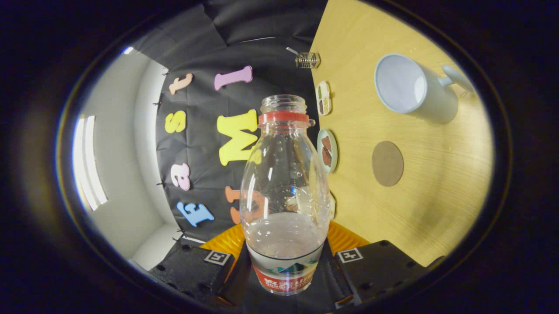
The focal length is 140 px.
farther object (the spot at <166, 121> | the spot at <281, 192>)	the spot at <166, 121>
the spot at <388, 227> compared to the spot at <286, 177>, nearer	the spot at <286, 177>
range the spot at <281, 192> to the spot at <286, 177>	0.009 meters
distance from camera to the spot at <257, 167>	0.078 meters
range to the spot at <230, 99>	0.788 meters
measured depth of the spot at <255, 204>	0.076 meters
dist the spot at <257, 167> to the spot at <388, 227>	0.300 meters
